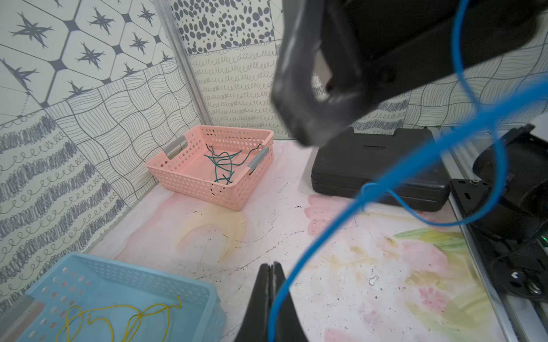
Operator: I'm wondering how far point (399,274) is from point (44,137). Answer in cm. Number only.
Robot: 67.4
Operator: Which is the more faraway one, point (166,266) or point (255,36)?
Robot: point (255,36)
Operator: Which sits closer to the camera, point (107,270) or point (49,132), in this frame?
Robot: point (107,270)
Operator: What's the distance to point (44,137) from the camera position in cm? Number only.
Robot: 37.8
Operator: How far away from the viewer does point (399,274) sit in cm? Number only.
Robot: 28.5
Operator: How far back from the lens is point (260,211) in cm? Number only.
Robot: 42.4
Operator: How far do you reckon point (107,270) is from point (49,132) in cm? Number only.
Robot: 29.1
